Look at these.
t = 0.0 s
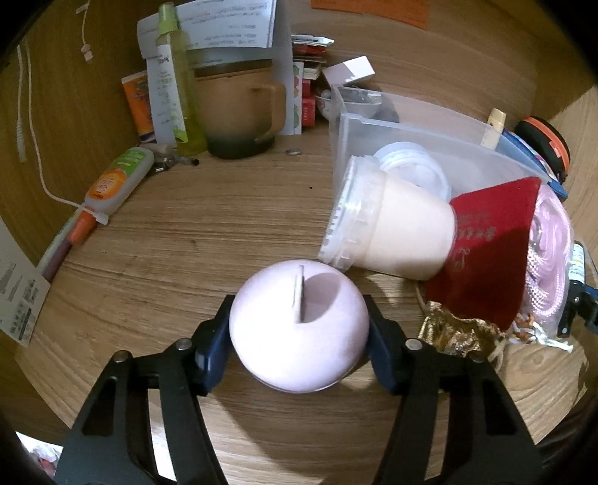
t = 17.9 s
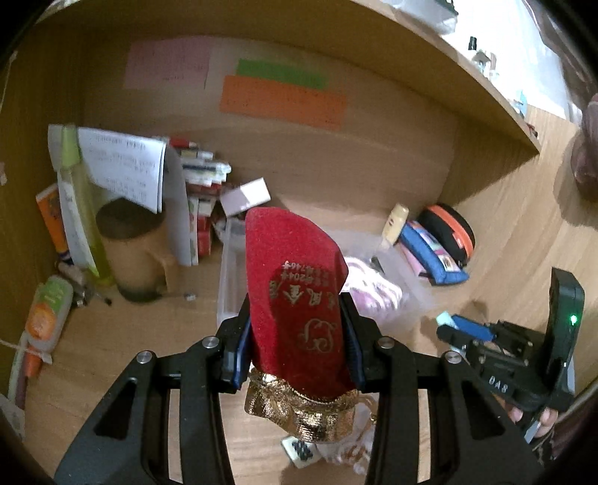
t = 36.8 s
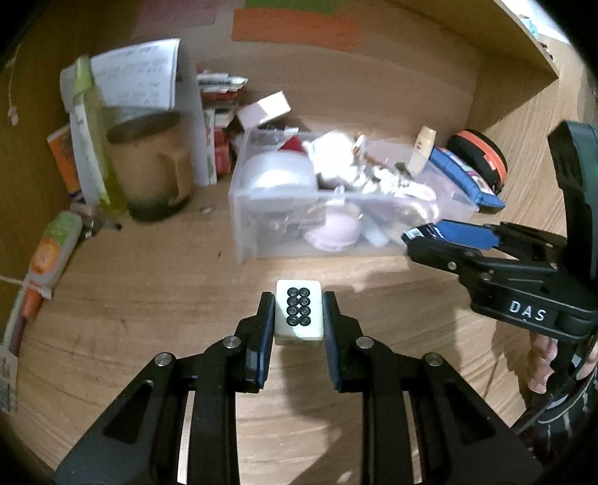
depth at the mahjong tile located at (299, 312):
11 cm.
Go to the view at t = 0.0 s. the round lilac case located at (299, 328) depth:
8 cm.
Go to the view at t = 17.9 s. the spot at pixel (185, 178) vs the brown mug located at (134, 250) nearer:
The brown mug located at (134, 250).
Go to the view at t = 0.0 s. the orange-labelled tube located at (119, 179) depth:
19 cm.
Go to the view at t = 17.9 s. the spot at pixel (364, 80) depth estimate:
31 cm.
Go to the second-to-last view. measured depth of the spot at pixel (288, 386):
7 cm.
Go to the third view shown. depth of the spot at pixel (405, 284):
21 cm.
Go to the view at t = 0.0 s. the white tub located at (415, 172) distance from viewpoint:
14 cm.
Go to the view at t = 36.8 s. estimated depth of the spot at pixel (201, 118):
23 cm.
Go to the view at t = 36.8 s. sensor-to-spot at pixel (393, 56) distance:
29 cm.
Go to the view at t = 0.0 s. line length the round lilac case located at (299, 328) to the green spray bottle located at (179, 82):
28 cm.
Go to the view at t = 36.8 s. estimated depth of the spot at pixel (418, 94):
34 cm.
